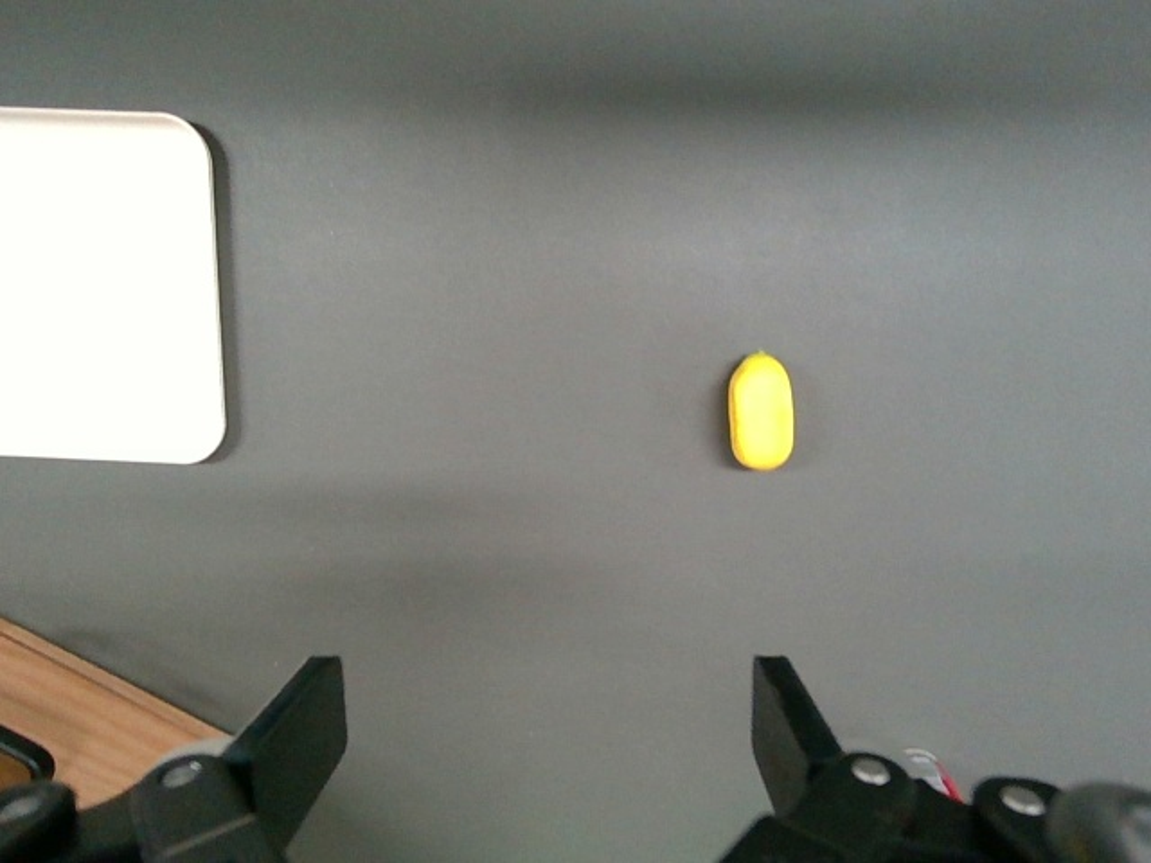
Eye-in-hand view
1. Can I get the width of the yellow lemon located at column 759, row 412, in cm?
4.6 cm or so.
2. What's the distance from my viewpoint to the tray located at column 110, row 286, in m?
The depth is 0.535 m.
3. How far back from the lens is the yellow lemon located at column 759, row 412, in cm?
Around 48.2 cm.
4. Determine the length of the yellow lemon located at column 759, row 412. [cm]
Roughly 8.6 cm.
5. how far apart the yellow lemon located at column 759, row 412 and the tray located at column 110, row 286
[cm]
I'd say 50.4 cm.
